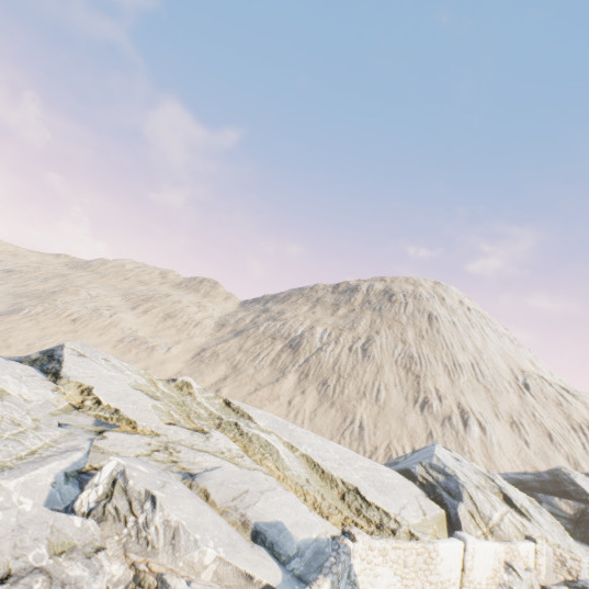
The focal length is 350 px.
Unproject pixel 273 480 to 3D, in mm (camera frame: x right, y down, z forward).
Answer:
(-778, 7550, 14294)

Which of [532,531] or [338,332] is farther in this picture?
[338,332]

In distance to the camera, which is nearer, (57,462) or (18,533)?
(18,533)

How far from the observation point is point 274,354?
66.3m

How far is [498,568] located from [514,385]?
5697 cm

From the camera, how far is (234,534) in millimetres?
9228

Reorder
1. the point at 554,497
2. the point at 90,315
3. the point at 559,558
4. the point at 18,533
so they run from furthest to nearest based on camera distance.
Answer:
the point at 90,315
the point at 554,497
the point at 559,558
the point at 18,533

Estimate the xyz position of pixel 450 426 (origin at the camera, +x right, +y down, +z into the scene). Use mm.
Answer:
(22198, 18840, 48751)

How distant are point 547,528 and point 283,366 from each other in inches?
1796

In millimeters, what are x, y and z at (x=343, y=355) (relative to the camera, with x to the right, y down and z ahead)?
(9265, 11508, 63948)

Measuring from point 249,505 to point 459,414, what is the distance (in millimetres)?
49932

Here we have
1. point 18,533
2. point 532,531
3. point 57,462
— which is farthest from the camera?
point 532,531

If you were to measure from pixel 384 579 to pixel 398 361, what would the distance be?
53.8 m

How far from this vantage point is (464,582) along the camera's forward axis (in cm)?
1369

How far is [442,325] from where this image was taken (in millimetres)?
74911

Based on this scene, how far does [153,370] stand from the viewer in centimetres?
5931

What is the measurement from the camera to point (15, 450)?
10.0 metres

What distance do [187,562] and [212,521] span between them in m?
1.46

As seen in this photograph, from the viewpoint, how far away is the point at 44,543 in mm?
6411

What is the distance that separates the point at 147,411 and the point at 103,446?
286 centimetres

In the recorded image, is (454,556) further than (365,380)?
No

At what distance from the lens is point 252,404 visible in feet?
168

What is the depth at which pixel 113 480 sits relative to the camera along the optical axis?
8189 mm
